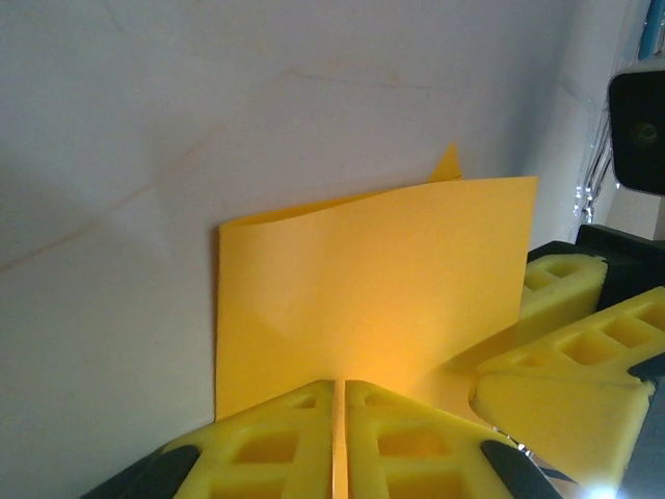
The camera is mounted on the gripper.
<question>How far off is the point at (x=324, y=48) from whoever took this picture?</question>
<answer>6.4 cm</answer>
<question>How far off is the point at (x=634, y=299) from whoever took this picture?</question>
<answer>11.9 cm</answer>
<question>How far off is the point at (x=417, y=218) from whoever took this picture?</question>
<answer>9.4 cm</answer>
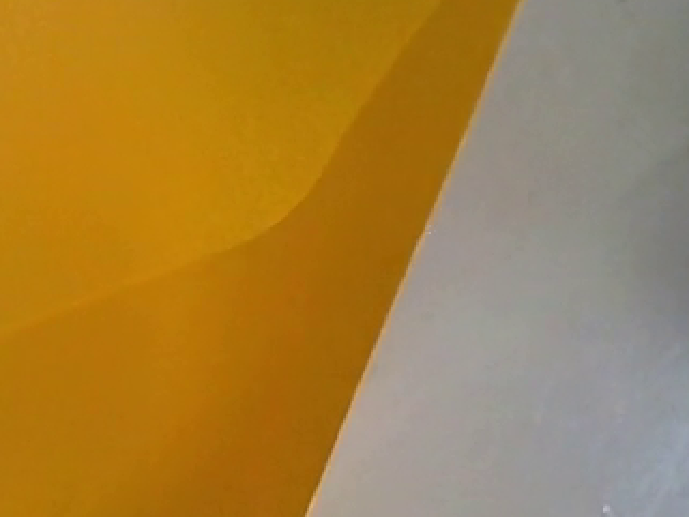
<question>How far off is the point at (x=380, y=234) from whoever took this picture?</question>
<answer>12.3 cm</answer>
<question>How far off is the point at (x=492, y=106) from whoever took this picture?</question>
<answer>13.5 cm</answer>
<question>How far off is the point at (x=514, y=123) from whoever took this picture?</question>
<answer>13.7 cm</answer>
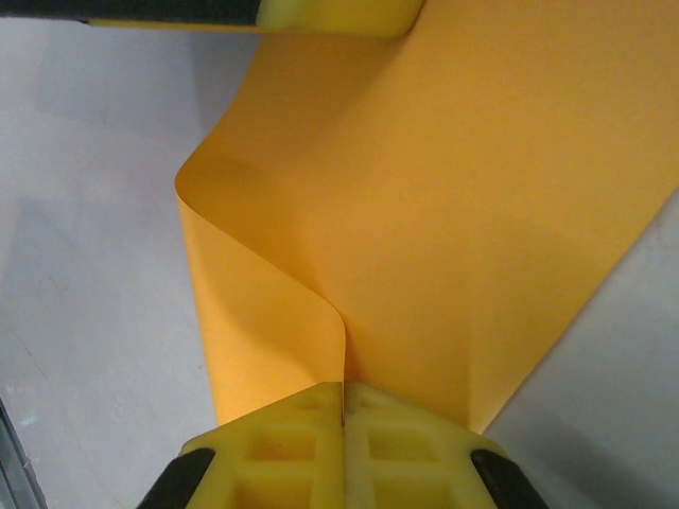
<question>How far off is the point at (x=101, y=347) from whoever took this picture?</question>
<answer>17.0 cm</answer>
<question>How far off is the point at (x=40, y=223) from whoever took this picture?</question>
<answer>20.7 cm</answer>
<question>How far off is the point at (x=133, y=281) from whoever took this picture?</question>
<answer>15.3 cm</answer>
